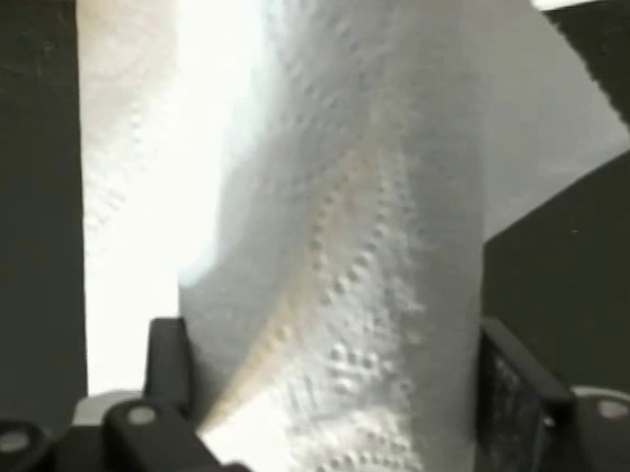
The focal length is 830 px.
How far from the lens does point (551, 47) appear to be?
0.166 m

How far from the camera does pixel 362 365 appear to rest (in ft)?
0.474

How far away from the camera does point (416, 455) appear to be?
0.491 feet

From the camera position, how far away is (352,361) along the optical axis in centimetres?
14.4

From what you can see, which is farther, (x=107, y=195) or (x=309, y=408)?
(x=107, y=195)

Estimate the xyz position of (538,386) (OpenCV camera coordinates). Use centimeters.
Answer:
(3.6, 2.5, 14.3)

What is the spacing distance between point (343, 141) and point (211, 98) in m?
0.023

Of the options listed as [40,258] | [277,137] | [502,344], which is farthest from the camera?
[40,258]

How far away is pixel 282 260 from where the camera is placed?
141 mm

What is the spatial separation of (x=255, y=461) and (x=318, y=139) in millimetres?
57

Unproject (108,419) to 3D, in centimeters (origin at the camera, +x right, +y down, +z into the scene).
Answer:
(-3.0, 2.7, 11.6)

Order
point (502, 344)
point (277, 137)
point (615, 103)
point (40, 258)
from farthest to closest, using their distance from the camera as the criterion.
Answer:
point (615, 103)
point (40, 258)
point (502, 344)
point (277, 137)

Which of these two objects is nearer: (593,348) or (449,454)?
(449,454)

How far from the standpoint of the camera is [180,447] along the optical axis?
0.351ft

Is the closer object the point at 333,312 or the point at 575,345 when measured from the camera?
the point at 333,312

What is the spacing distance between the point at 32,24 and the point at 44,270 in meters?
0.081

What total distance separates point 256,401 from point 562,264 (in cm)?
25.3

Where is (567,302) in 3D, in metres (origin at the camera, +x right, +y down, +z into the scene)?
(0.106, 0.029, 0.376)

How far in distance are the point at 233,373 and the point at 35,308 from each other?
14.9cm

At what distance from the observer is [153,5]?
0.490 feet

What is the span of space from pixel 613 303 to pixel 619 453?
0.288 meters

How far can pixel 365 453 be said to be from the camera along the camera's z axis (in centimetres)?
14.7

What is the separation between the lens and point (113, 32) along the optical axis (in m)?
0.157
